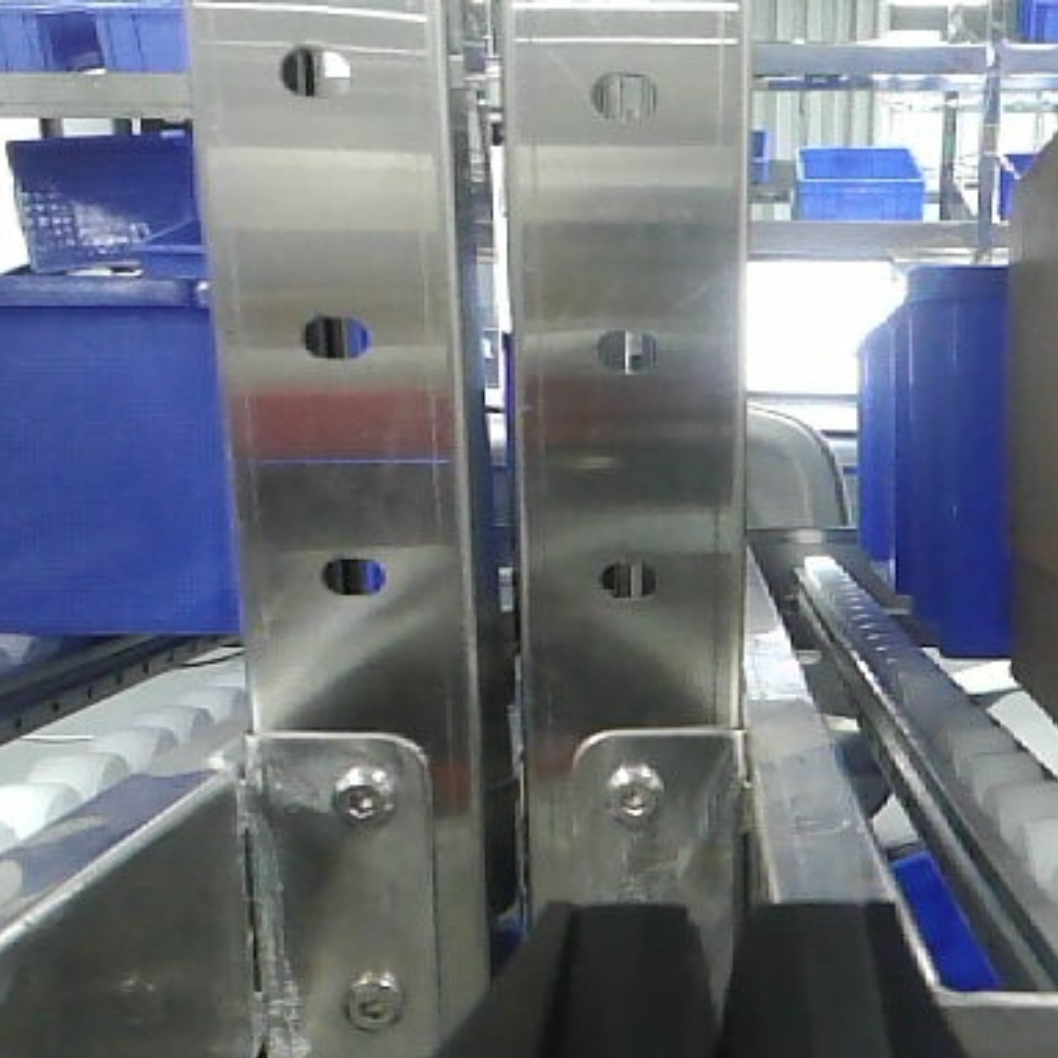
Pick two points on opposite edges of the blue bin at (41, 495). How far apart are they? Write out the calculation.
Physical span ≈ 16.7 cm
Opposite edges: (41, 279), (41, 632)
Apparent span = 632 − 279 = 353 px
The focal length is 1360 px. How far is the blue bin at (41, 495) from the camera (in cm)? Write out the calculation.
Distance = focal length × physical span / apparent span = 1360 × 16.7 / 353 = 64.3 cm
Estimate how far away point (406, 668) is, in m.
0.286
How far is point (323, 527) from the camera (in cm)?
28.2
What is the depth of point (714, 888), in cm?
31.0
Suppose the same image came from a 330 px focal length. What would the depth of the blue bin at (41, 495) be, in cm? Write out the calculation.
Distance = focal length × physical span / apparent span = 330 × 16.7 / 353 = 15.6 cm
